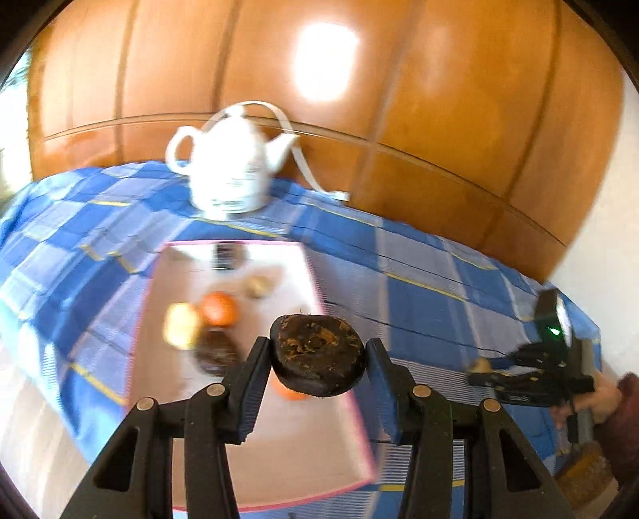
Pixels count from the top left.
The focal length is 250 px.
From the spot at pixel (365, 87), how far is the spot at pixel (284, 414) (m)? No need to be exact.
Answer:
0.57m
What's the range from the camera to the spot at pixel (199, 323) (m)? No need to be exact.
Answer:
0.21m
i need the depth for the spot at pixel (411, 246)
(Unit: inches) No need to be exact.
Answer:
19in
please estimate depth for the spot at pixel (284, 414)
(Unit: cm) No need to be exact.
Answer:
19cm
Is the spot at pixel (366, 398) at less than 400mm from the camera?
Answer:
yep
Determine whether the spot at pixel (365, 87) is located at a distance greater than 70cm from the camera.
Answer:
nope
